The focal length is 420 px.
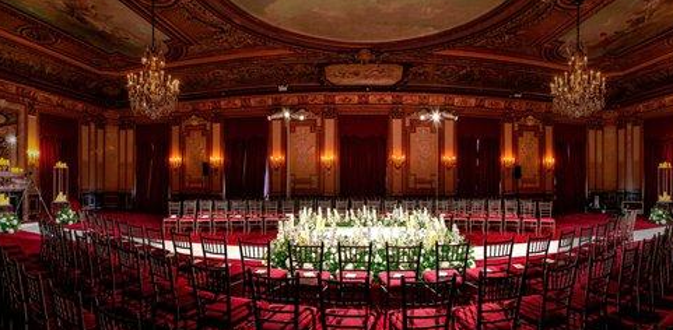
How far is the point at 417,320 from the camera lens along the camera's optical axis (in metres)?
4.13

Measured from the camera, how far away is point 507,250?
6.24 m

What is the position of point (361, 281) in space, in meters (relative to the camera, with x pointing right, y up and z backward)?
(0.26, -1.17, -4.24)

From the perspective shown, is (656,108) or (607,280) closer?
(607,280)

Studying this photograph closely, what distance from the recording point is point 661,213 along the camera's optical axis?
10832mm

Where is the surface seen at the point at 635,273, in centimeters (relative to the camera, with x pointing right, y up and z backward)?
(357, -129, -478)

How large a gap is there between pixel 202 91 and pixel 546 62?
12.0m

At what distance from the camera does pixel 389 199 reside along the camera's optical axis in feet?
48.9

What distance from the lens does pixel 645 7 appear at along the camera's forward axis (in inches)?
334

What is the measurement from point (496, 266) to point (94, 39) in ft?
37.3

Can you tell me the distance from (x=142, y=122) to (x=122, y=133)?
91 centimetres

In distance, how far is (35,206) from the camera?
14.1m

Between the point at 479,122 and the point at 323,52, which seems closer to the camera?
the point at 323,52

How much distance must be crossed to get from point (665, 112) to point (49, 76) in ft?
68.6

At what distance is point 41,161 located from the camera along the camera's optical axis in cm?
1499

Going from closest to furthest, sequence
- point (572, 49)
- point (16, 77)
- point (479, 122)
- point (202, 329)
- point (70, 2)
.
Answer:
point (202, 329) → point (70, 2) → point (572, 49) → point (16, 77) → point (479, 122)

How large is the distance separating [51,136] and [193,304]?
45.0 ft

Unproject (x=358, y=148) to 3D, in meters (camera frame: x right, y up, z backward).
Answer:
(0.88, 0.61, -15.99)

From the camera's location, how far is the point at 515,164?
16.0 meters

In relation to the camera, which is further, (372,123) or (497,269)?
(372,123)

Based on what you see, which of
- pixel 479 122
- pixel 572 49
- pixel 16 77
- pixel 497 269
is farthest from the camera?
pixel 479 122

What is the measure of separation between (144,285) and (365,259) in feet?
9.31

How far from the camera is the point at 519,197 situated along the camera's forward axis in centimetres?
1591
